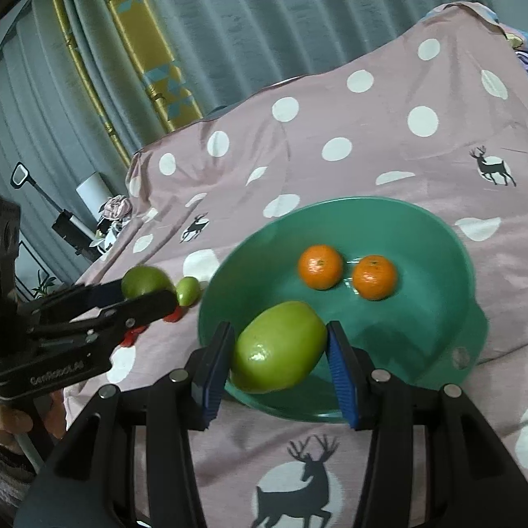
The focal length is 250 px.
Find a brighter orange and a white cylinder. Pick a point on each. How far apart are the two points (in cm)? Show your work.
Brighter orange: pixel (319, 262), depth ~ 24.5 cm
White cylinder: pixel (91, 189), depth ~ 100.7 cm
Difference across the image ~ 113.4 cm
Depth difference = 100.7 - 24.5 = 76.2 cm
Straight-line distance = sqrt(difference across the image**2 + depth difference**2) = sqrt(113.4**2 + 76.2**2) = 136.6 cm
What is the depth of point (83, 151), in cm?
99.4
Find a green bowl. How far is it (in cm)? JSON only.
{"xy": [427, 332], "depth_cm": 17.7}
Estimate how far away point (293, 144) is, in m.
0.545
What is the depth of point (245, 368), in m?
0.099
